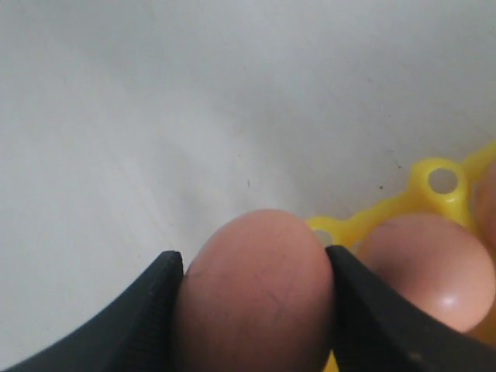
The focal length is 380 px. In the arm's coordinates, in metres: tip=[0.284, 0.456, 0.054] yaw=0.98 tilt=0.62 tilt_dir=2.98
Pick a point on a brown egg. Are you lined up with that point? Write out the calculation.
Brown egg: pixel (256, 303)
Where the gripper would land, going straight down: (252, 277)
Offset right in the picture ~ 0.009 m
Offset up in the picture ~ -0.003 m
Picture right, in the arm's axes = (cos(yaw), sin(yaw)) = (cos(0.98), sin(0.98)) = (0.557, 0.830)
Picture up, in the arm's axes = (-sin(yaw), cos(yaw)) = (-0.830, 0.557)
Move = offset right * picture right + offset up * picture up = 0.009 * (0.557, 0.830) + (-0.003) * (-0.830, 0.557) = (0.008, 0.006) m
Goal = tip + move = (0.284, 0.456) + (0.008, 0.006) = (0.292, 0.462) m
Distance to move = sqrt(0.008**2 + 0.006**2) = 0.010 m
Lined up (within 0.02 m)? 0.010 < 0.02, so yes
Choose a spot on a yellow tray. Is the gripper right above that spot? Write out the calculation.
Yellow tray: pixel (442, 203)
Where the gripper would land, going straight down: (252, 277)
Offset right in the picture ~ 0.061 m
Offset up in the picture ~ 0.025 m
Picture right, in the arm's axes = (cos(yaw), sin(yaw)) = (cos(0.98), sin(0.98)) = (0.557, 0.830)
Picture up, in the arm's axes = (-sin(yaw), cos(yaw)) = (-0.830, 0.557)
Move = offset right * picture right + offset up * picture up = 0.061 * (0.557, 0.830) + 0.025 * (-0.830, 0.557) = (0.013, 0.065) m
Goal = tip + move = (0.284, 0.456) + (0.013, 0.065) = (0.297, 0.521) m
Distance to move = sqrt(0.013**2 + 0.065**2) = 0.066 m
Lined up (within 0.02 m)? 0.066 >= 0.02, so no
